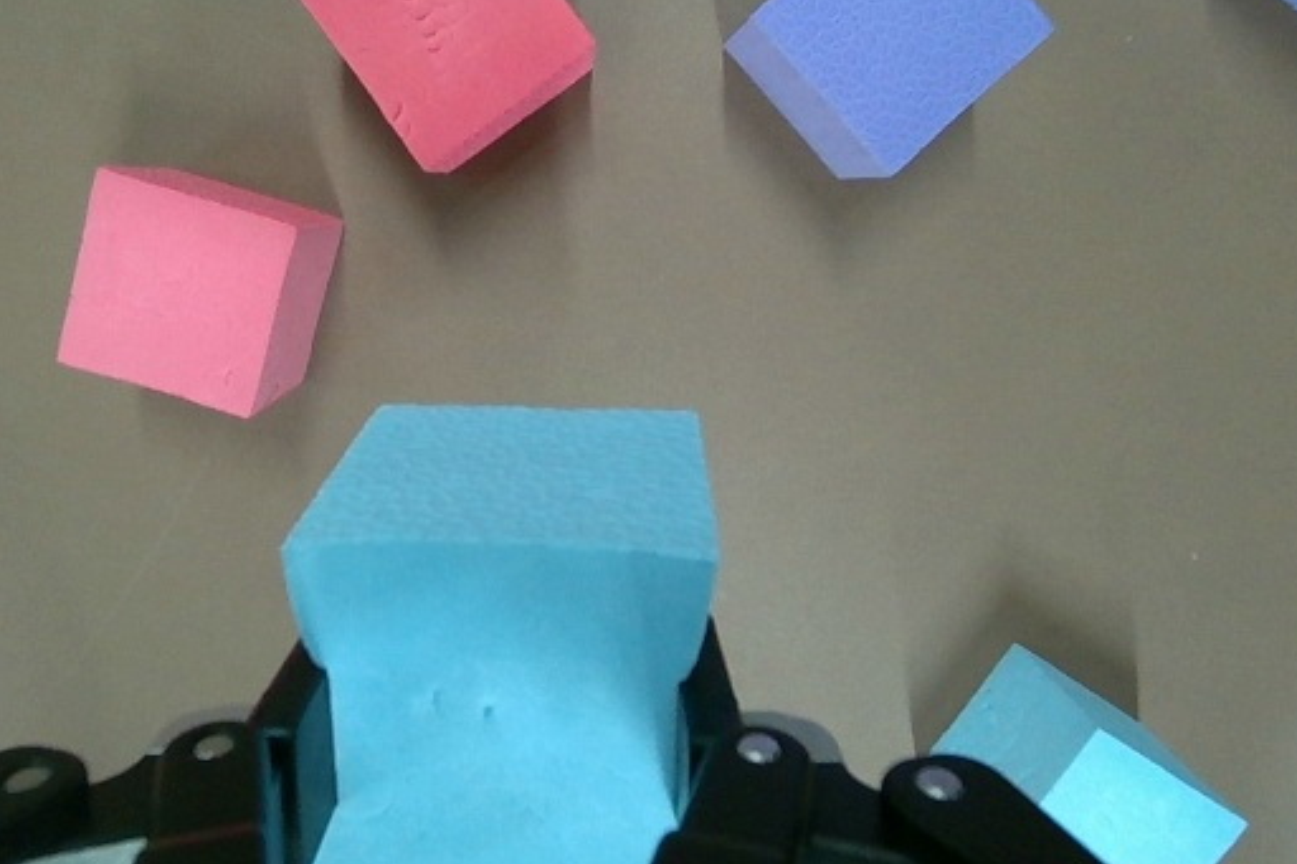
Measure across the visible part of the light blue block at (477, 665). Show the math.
Real size ≈ 5.2 cm
Endpoints: (320, 662), (687, 670)
Size in pixels = √((687 − 320)² + (670 − 662)²) = 367 px
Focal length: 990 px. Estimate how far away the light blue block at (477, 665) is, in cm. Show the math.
Distance from the camera = focal length × real size / size in pixels = 990 × 5.2 / 367 = 14.0 cm
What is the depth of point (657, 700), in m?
0.139
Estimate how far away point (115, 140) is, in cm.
33.4
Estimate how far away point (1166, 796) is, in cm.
30.5
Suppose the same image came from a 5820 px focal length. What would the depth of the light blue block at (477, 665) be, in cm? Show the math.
Distance from the camera = focal length × real size / size in pixels = 5820 × 5.2 / 367 = 82.5 cm
